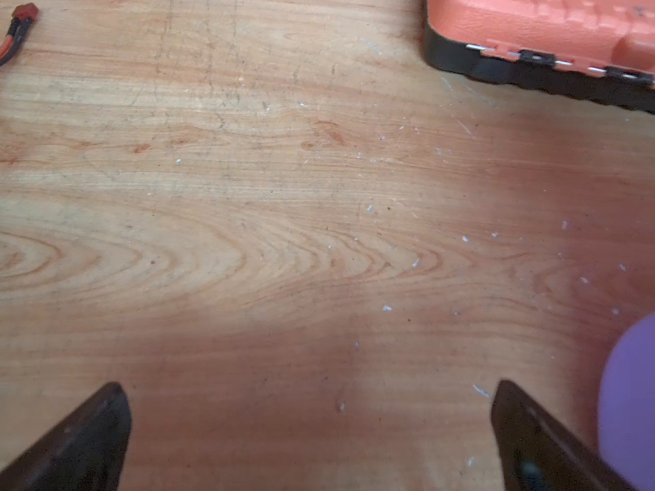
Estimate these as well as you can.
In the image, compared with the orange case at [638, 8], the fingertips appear lower.
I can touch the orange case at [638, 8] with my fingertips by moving 22.5 cm to the right, 8.2 cm up and 21.0 cm forward.
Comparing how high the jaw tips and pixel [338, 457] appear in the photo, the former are higher.
